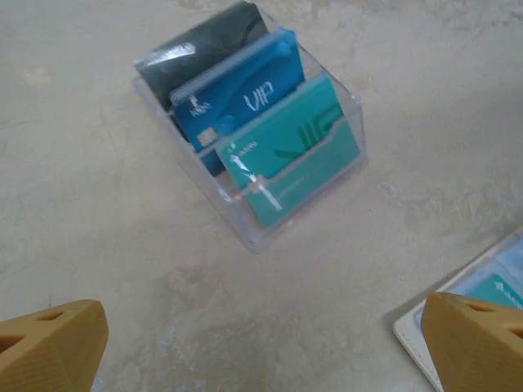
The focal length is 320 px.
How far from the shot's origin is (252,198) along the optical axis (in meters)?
0.19

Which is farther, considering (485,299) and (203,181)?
(203,181)

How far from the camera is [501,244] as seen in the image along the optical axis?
193 millimetres

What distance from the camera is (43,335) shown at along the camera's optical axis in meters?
0.07

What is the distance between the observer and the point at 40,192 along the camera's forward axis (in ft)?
0.79

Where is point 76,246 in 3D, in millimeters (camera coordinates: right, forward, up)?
(-125, 217, -36)

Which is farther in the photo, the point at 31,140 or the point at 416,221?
the point at 31,140

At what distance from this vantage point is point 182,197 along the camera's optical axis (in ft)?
0.75

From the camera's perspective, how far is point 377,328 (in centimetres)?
18.0

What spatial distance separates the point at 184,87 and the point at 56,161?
0.468ft

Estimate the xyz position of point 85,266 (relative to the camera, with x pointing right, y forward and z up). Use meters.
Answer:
(-0.115, 0.210, -0.048)

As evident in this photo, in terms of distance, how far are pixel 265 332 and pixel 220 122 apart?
5.03 inches

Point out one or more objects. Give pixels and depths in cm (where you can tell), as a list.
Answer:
- blue card (246,93): 19.8 cm
- dark card (197,49): 19.7 cm
- clear box (306,192)

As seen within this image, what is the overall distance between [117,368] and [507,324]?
190mm

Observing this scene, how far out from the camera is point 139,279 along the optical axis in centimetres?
20.3

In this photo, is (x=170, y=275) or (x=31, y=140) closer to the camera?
(x=170, y=275)

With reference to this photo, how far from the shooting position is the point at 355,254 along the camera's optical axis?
0.656ft

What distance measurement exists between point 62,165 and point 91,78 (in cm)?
9.5
